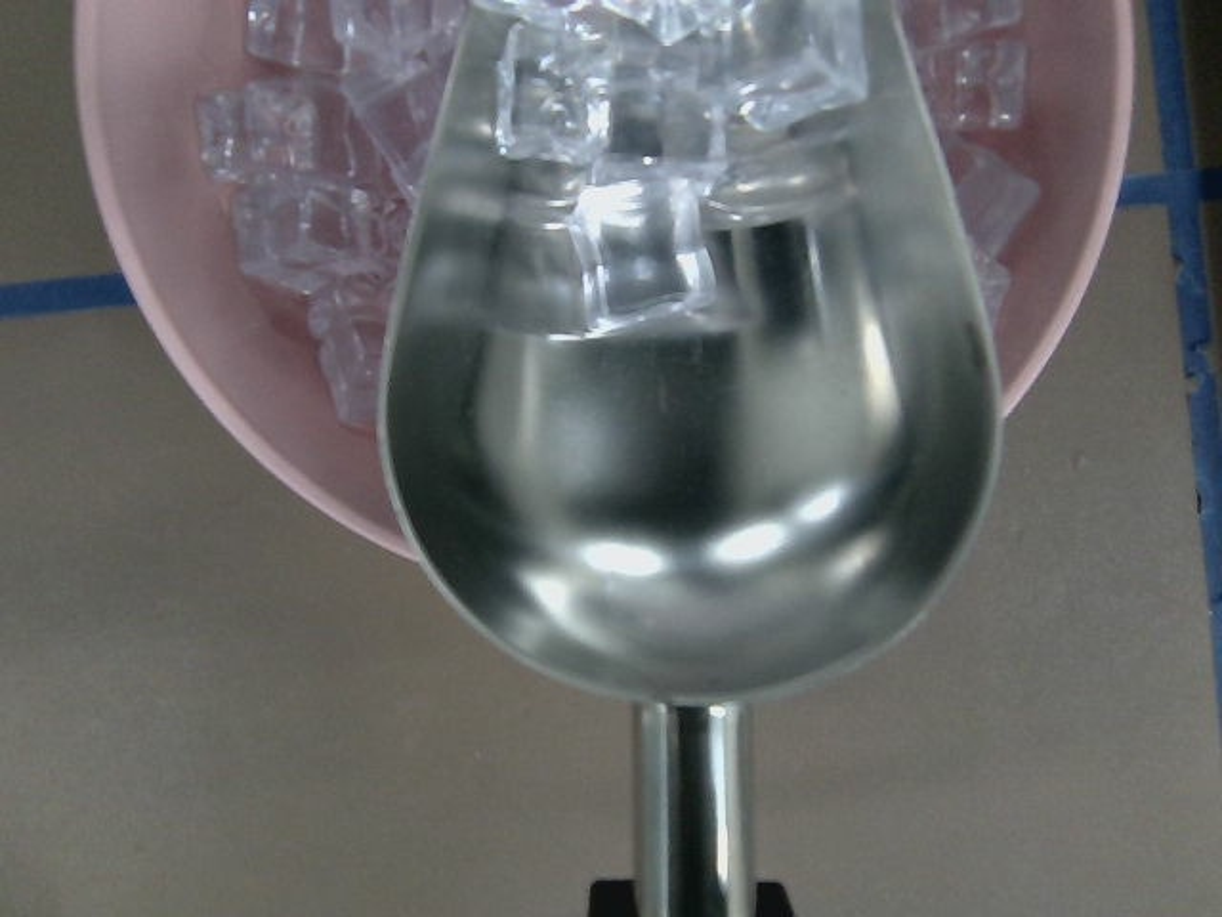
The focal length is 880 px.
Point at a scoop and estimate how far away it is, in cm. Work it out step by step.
Location: (694, 511)
Endpoints: (387, 466), (996, 454)
Size in the image = √((996 - 387)² + (466 - 454)²) = 609 px
Actual size ≈ 9.7 cm
Distance = focal length × actual size / size in the image = 880 × 9.7 / 609 = 14.0 cm
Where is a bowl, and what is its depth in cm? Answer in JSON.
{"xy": [149, 56], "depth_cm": 18.3}
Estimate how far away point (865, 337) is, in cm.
15.2
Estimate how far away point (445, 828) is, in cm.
26.6
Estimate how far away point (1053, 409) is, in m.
0.27
